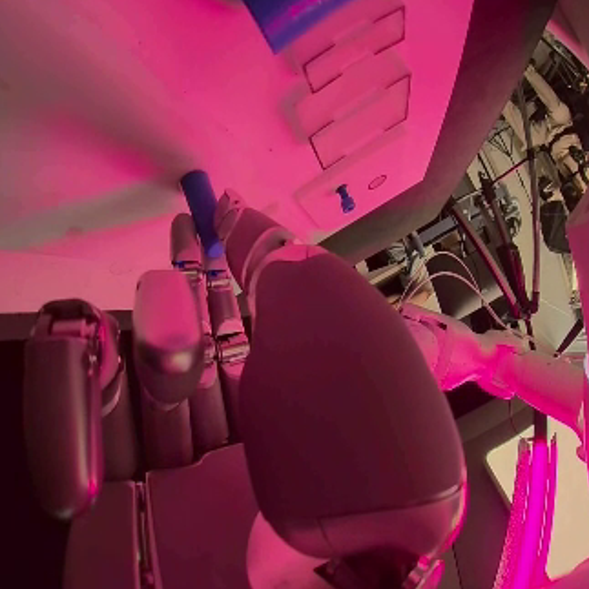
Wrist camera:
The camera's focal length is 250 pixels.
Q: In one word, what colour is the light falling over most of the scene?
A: Pink
Q: Is the point at <77, 99> more in the foreground than the spot at pixel <214, 88>? Reply YES or NO.
A: YES.
Q: distance from the point at <77, 99> to the spot at pixel <475, 144> in cm?
A: Approximately 44.3 cm.
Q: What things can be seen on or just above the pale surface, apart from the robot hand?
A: A blue cylinder, a small blue peg-like piece, part of a larger blue object, and dark outlined shapes
Q: is the spot at pixel <141, 265> more distant from the lens than the spot at pixel <475, 144>
Reply YES or NO.
A: NO.
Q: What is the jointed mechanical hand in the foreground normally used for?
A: It is used for gripping and handling objects.
